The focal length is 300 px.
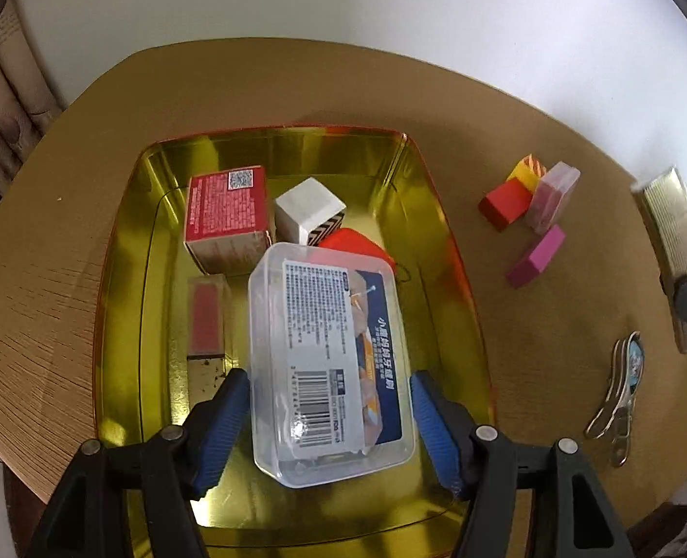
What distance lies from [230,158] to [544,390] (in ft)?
0.859

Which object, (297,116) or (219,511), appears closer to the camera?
(219,511)

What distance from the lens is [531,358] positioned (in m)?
0.171

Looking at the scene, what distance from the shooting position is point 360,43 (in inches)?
13.18

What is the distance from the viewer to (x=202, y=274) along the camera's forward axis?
0.540 feet

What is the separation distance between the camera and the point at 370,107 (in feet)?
0.835

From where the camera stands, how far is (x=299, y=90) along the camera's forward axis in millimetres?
257

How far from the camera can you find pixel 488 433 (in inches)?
2.80

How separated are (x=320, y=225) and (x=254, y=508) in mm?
154

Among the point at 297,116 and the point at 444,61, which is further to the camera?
the point at 444,61

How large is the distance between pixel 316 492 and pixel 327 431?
0.067 m

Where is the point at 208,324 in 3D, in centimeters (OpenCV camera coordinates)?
(-6.6, 2.2, 13.6)

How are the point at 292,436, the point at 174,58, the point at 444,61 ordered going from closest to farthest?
the point at 292,436
the point at 174,58
the point at 444,61

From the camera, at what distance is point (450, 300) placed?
0.153m

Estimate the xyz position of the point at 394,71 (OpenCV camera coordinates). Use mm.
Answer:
(66, -255, 300)

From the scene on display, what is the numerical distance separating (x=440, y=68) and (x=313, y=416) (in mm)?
439

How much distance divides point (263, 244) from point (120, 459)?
112 mm

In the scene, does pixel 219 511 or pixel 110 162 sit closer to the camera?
pixel 219 511

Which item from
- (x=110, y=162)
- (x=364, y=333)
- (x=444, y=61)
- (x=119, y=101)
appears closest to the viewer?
(x=364, y=333)

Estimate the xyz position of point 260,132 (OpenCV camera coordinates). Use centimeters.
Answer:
(-4.8, -8.8, 15.9)

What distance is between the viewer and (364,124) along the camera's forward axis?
242 mm

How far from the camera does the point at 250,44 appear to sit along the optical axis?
307 mm

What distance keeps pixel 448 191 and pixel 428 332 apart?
0.117 m
